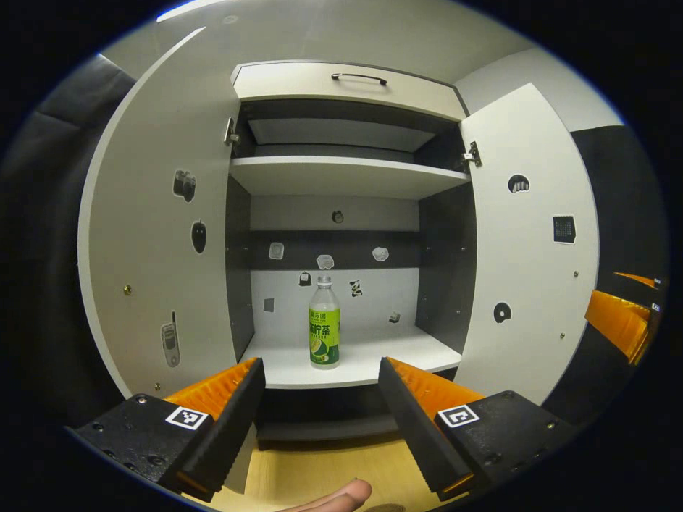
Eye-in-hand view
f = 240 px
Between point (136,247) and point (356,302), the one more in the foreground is point (136,247).
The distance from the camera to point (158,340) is 13.2 centimetres.
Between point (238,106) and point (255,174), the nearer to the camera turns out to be point (238,106).
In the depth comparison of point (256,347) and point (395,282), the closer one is point (256,347).
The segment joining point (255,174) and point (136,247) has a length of 34.0 centimetres.
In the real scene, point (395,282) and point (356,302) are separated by 12.7 centimetres, point to point.
